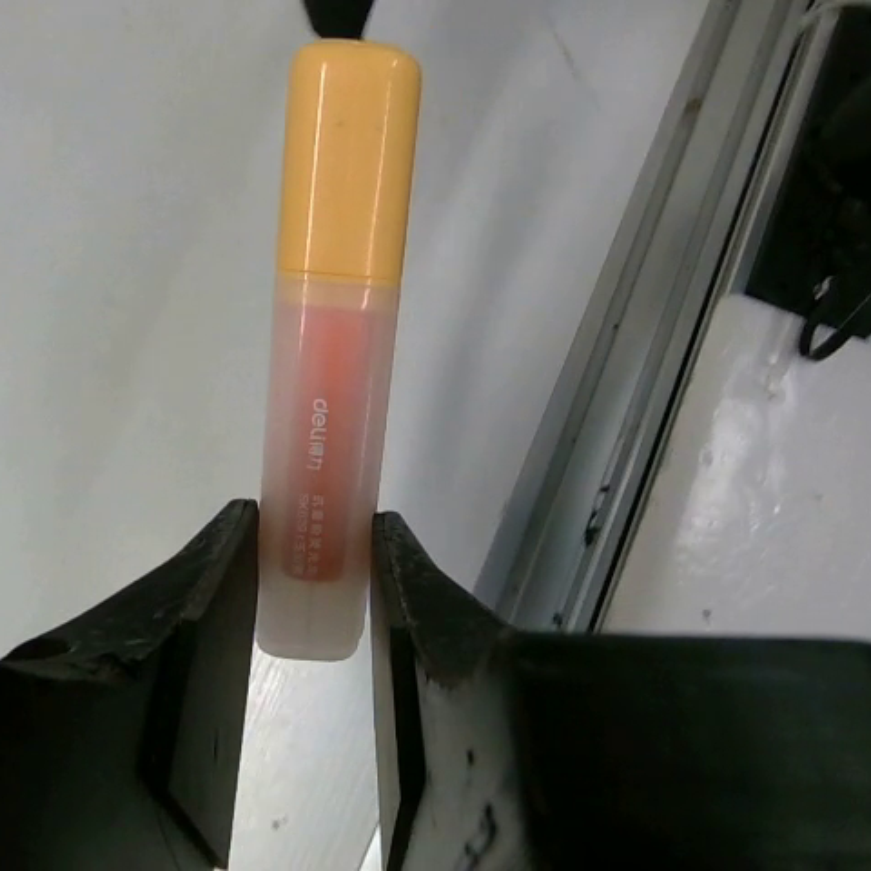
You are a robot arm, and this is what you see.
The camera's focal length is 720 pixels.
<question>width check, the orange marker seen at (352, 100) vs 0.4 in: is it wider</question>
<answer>Yes</answer>
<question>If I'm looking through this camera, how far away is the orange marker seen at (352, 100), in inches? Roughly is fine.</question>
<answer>5 in</answer>
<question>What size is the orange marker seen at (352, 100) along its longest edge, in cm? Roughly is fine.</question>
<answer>12 cm</answer>
